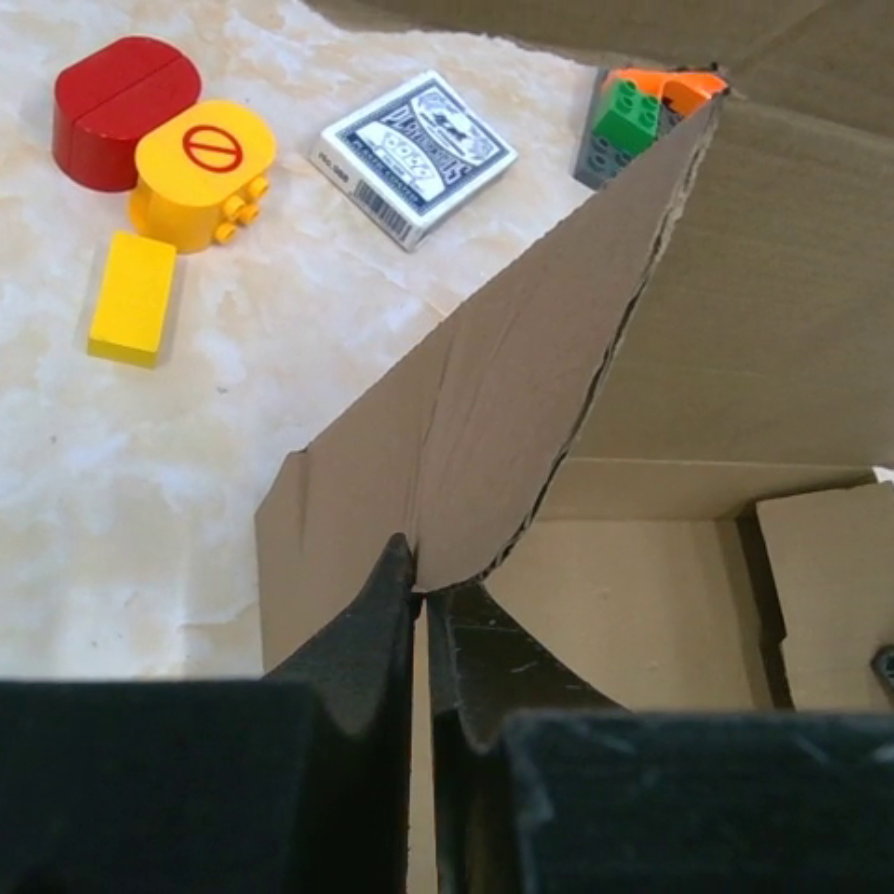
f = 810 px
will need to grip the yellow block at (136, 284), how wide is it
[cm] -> Close to 2.4 cm.
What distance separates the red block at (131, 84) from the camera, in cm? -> The camera is 31.6 cm from the red block at (131, 84).
